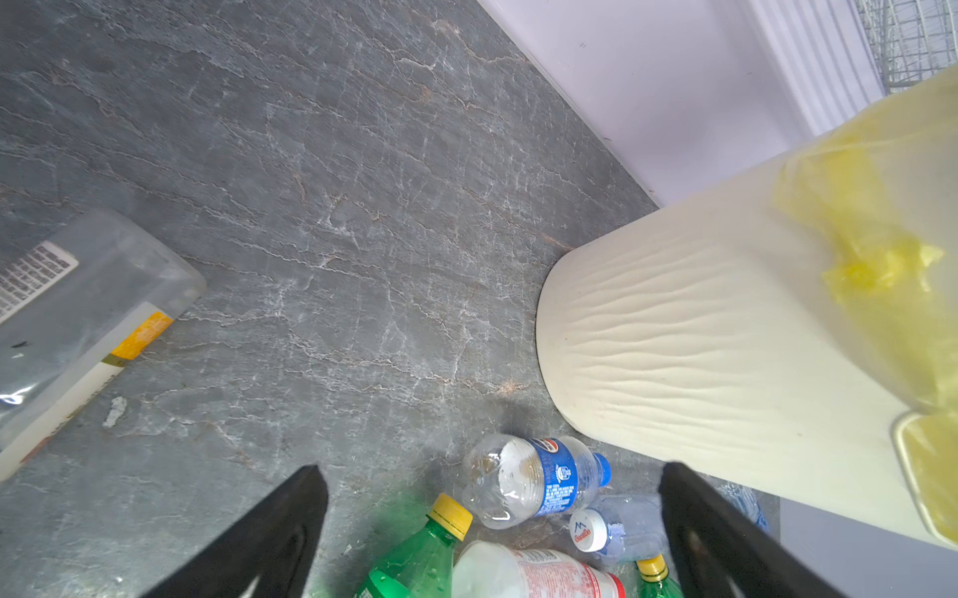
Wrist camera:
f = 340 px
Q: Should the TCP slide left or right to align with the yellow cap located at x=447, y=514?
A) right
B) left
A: B) left
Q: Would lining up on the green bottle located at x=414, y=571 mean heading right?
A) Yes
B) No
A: B) No
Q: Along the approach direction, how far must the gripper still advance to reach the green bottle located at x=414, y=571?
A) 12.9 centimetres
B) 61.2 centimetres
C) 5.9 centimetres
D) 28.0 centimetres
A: C) 5.9 centimetres
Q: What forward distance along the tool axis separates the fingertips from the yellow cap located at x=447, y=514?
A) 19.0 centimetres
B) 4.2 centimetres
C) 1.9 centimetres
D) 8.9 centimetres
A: D) 8.9 centimetres
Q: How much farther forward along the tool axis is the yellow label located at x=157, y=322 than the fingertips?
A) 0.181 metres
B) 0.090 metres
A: B) 0.090 metres
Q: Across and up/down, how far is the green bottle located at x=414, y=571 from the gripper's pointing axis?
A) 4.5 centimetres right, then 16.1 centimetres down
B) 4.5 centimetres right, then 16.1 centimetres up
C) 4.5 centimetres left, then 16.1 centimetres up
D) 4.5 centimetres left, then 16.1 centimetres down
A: D) 4.5 centimetres left, then 16.1 centimetres down
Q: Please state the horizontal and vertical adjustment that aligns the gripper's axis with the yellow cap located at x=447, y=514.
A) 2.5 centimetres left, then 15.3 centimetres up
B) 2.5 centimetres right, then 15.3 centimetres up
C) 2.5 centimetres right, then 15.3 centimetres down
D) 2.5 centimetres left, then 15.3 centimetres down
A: D) 2.5 centimetres left, then 15.3 centimetres down
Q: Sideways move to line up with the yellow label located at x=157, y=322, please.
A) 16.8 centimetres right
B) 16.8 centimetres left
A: B) 16.8 centimetres left
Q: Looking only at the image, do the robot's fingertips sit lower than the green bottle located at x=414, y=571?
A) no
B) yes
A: A) no
